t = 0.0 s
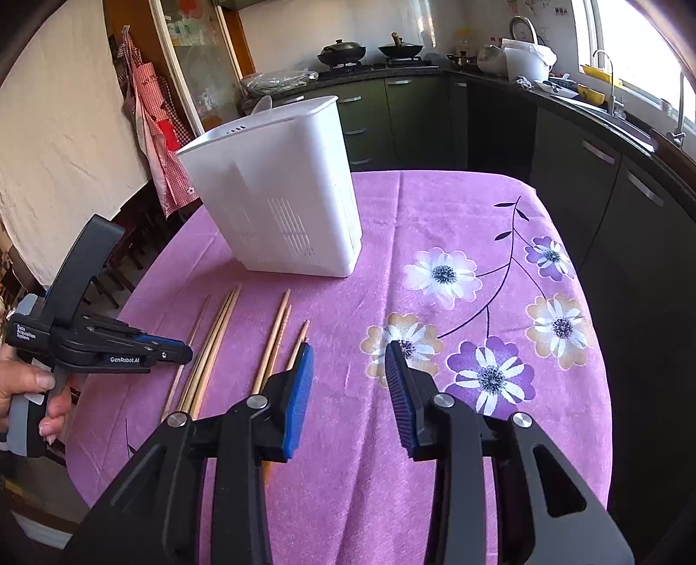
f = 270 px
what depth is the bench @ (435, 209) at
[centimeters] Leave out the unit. 30.2
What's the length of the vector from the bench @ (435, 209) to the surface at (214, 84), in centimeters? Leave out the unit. 147.3
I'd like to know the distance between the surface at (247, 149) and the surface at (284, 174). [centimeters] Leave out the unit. 3.4
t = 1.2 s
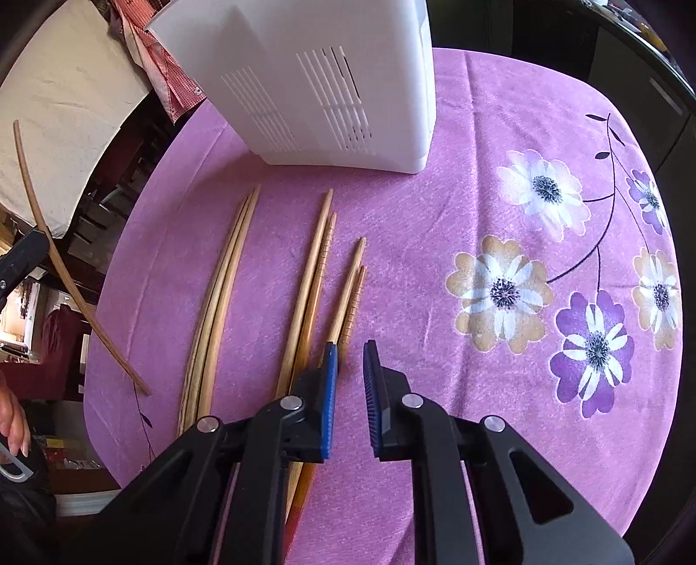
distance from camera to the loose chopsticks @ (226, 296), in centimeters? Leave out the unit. 16.9
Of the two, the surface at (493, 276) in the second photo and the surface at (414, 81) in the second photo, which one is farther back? surface at (493, 276) in the second photo
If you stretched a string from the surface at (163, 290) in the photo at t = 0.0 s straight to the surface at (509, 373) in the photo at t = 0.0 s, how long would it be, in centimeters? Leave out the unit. 40.7
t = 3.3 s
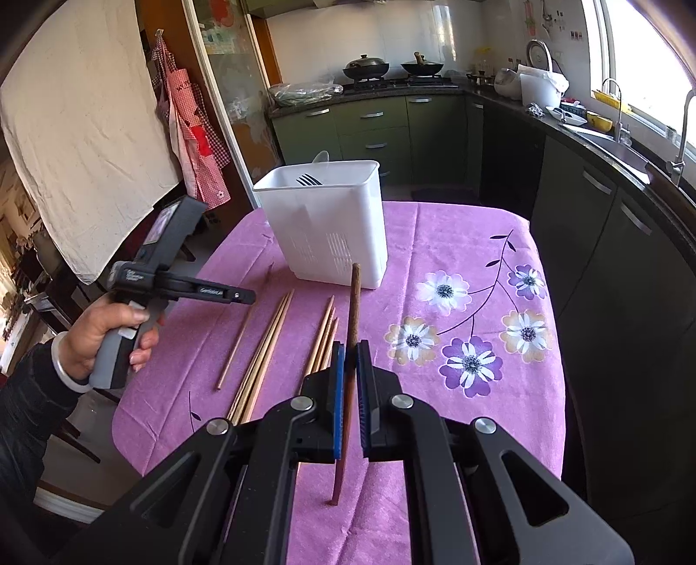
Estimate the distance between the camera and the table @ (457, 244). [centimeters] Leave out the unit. 38.6
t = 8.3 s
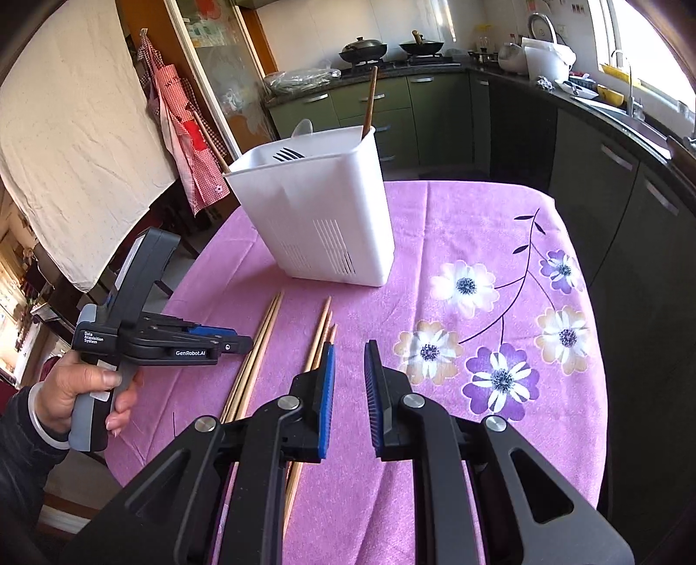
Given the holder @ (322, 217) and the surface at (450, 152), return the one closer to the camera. holder @ (322, 217)
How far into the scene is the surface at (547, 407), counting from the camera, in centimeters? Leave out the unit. 15.9
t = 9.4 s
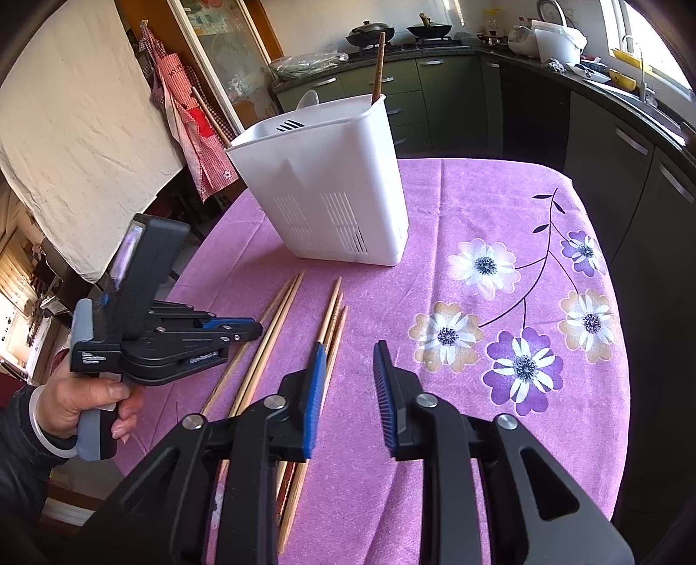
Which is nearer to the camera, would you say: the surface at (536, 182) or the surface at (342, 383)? surface at (342, 383)
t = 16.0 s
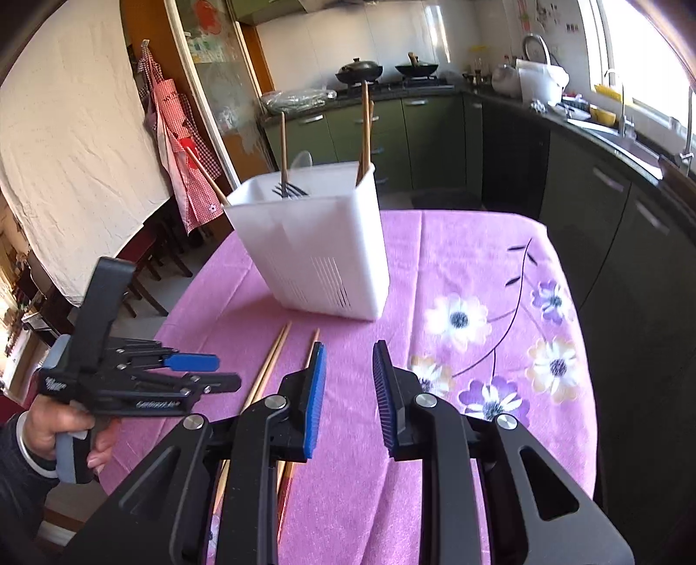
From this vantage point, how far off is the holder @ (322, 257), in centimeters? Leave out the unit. 23.5
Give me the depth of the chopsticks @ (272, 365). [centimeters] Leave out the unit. 27.8
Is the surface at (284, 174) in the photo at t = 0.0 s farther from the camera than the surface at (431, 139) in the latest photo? No.
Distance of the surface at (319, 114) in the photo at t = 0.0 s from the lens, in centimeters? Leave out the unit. 14.4
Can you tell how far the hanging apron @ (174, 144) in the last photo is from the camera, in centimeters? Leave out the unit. 88.9
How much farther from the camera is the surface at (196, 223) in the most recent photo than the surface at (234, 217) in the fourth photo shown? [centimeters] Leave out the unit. 63.2
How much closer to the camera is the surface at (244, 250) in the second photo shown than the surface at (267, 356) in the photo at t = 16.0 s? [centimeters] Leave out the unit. 11.2
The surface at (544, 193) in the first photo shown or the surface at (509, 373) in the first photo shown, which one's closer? surface at (509, 373) in the first photo shown
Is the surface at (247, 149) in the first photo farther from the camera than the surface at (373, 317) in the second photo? Yes.
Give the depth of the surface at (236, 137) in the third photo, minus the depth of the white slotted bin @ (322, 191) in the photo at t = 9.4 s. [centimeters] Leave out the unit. 90.7
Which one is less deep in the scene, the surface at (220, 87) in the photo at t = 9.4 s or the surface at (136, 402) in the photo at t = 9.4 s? surface at (136, 402) in the photo at t = 9.4 s
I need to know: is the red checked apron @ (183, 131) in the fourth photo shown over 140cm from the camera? No.
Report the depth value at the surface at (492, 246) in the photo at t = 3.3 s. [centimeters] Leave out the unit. 36.9
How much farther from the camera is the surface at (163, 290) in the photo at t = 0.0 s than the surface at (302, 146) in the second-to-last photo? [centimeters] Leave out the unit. 13.7
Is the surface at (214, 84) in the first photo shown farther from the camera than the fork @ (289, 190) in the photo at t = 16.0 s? Yes.
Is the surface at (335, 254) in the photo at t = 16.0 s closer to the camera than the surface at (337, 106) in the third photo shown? Yes.
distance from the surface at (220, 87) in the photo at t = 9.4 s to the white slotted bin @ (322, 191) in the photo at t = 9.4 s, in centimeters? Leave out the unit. 111.0
